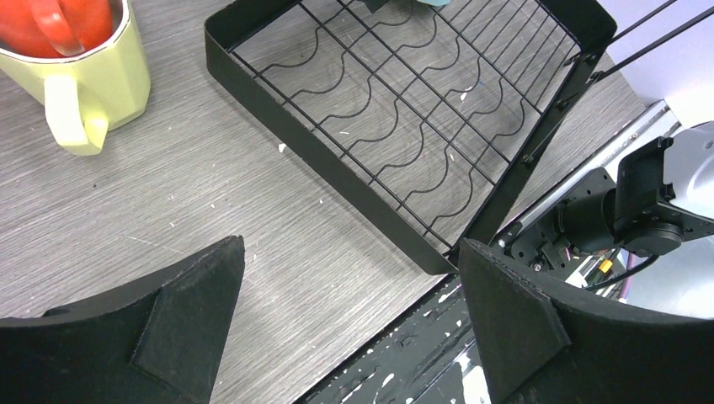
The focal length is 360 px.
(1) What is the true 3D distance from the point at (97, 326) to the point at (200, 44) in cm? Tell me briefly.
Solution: Just about 34.2 cm.
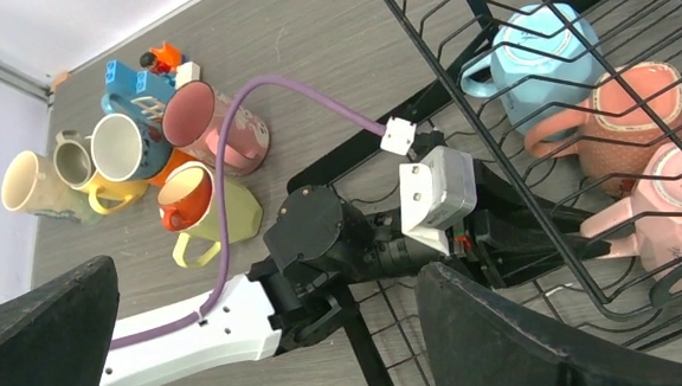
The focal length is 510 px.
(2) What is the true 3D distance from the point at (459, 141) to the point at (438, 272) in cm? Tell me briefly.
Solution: Just about 41.5 cm.
